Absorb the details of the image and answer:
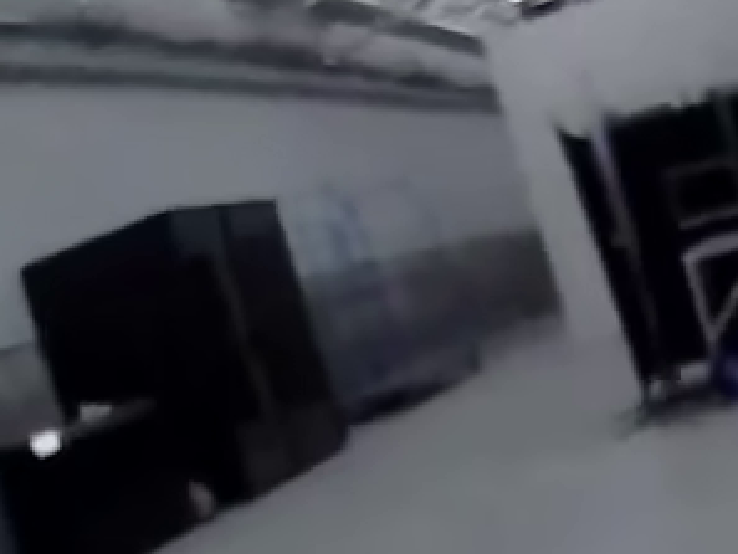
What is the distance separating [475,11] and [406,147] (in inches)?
47.39

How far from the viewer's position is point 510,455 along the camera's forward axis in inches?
269.50

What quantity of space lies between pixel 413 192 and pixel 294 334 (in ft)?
8.671

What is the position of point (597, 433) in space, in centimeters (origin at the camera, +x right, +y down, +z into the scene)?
(113.1, 77.3, 672.0)

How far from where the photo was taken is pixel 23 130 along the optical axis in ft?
25.717

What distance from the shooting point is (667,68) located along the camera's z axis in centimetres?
879.2

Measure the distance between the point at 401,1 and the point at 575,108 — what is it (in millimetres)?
2031

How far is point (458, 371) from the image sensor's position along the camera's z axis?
997.5cm

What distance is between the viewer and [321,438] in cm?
813.3

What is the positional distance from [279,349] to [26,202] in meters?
1.741

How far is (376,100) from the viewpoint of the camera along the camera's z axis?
35.011ft

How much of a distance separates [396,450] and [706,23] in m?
3.369

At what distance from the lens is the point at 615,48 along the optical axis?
9.083 metres

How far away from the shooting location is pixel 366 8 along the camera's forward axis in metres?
10.853

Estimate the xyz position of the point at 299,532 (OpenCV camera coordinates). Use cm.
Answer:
(-34.1, 121.6, 648.5)

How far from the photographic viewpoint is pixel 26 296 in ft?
24.701

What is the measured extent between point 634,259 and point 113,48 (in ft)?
12.707

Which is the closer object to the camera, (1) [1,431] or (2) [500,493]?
(2) [500,493]

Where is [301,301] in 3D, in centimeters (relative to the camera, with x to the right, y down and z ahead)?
(-40.3, 14.6, 823.3)
